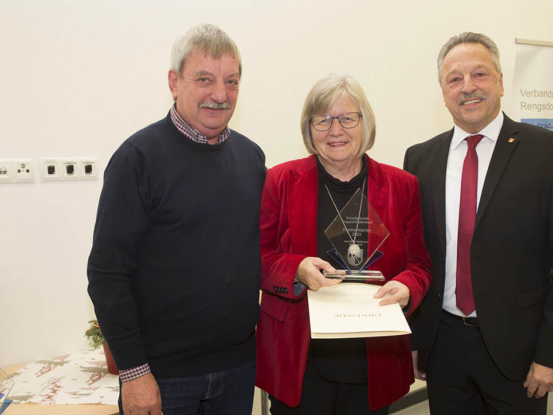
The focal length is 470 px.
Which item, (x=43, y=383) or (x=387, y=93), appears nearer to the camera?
(x=43, y=383)

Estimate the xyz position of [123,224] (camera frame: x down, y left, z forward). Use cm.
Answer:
(5, 49, 152)

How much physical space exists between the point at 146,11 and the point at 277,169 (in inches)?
54.0

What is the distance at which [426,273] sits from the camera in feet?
5.92

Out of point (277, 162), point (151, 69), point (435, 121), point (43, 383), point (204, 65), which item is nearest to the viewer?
point (204, 65)

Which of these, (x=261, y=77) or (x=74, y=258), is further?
(x=261, y=77)

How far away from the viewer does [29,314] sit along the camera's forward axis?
243 centimetres

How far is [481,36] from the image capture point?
1921mm

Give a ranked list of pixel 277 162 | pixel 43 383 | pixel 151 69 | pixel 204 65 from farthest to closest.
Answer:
pixel 277 162 > pixel 151 69 > pixel 43 383 > pixel 204 65

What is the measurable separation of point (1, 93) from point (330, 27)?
6.94ft

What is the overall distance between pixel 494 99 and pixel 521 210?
470 millimetres

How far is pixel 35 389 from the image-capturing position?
2121 mm

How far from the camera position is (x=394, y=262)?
1769 mm

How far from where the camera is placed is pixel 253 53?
3.01 meters

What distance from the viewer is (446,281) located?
189cm

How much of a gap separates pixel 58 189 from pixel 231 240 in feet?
4.06

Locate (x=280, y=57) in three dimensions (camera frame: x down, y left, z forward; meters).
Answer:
(-0.99, -0.03, 3.12)

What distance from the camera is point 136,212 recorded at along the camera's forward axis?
154cm

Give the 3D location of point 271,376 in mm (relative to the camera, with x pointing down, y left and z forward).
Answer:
(635, 17, 1766)

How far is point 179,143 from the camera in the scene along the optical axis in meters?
1.68

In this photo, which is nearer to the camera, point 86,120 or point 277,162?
point 86,120

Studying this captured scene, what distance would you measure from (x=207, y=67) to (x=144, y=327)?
922 millimetres

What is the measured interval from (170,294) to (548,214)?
1418mm
